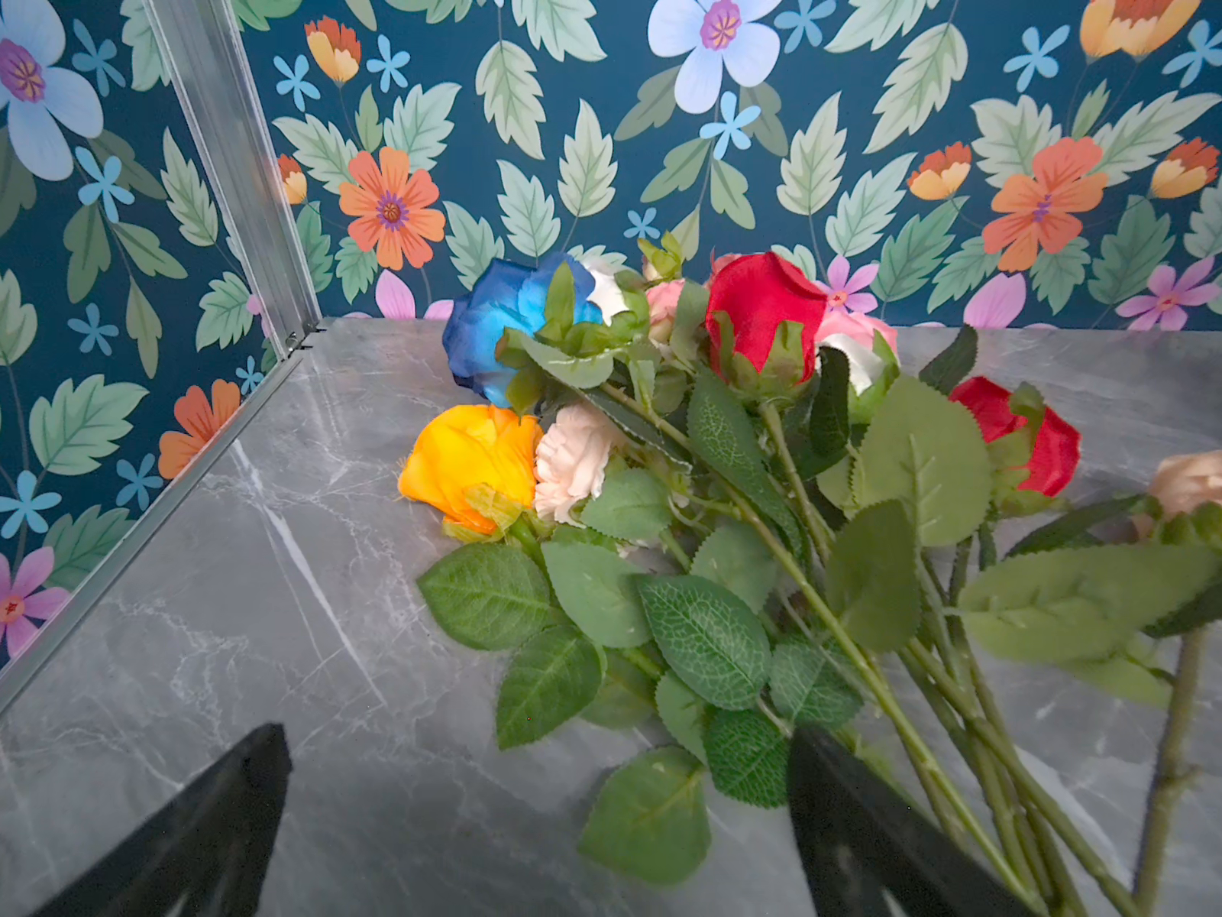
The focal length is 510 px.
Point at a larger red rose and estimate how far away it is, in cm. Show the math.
Position in the image: (761, 291)
Opposite edges: (765, 362), (768, 253)
Size in pixels = √((768 − 765)² + (362 − 253)²) = 109 px
Real size ≈ 4.6 cm
Distance = focal length × real size ÷ size in pixels = 510 × 4.6 ÷ 109 = 21.5 cm
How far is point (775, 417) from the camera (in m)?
0.211
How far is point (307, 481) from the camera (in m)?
0.293
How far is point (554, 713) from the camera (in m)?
0.186
